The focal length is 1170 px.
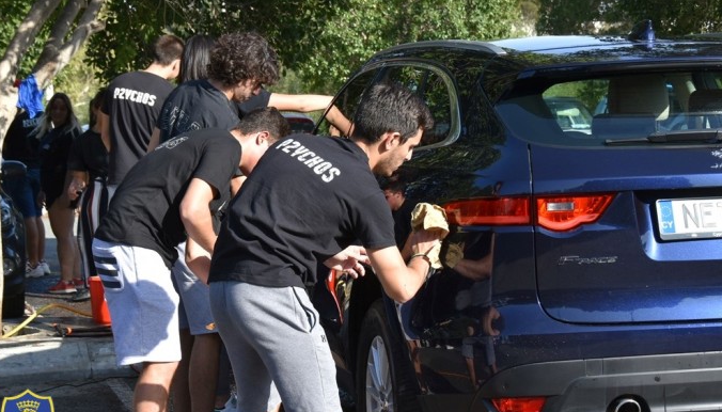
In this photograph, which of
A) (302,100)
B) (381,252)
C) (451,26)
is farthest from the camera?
(451,26)

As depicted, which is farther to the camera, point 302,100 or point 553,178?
point 302,100

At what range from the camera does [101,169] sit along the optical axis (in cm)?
858

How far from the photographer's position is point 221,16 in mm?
10081

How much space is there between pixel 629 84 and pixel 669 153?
0.50 meters

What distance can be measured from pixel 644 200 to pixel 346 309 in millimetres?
1476

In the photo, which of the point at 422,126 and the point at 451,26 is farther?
the point at 451,26

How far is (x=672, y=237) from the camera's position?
3.79 metres

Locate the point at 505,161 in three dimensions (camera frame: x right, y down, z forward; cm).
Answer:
(48, -15, 389)

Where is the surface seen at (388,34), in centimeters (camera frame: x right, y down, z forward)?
(64, -403, 2738)

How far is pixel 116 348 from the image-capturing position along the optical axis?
175 inches

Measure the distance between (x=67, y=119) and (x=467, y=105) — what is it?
6.42m

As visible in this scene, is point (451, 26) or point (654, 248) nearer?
point (654, 248)

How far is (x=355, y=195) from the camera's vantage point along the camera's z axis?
3518 millimetres

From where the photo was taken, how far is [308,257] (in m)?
3.64

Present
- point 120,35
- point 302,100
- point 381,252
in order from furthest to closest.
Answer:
point 120,35 > point 302,100 > point 381,252

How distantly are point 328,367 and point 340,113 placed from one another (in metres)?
2.38

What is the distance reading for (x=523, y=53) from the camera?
4.45 metres

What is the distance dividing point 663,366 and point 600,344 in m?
0.22

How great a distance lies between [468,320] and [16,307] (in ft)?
16.4

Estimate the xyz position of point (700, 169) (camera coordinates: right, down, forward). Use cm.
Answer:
(110, -12, 379)

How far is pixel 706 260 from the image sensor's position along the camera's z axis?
12.4 ft

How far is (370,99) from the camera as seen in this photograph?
12.3ft
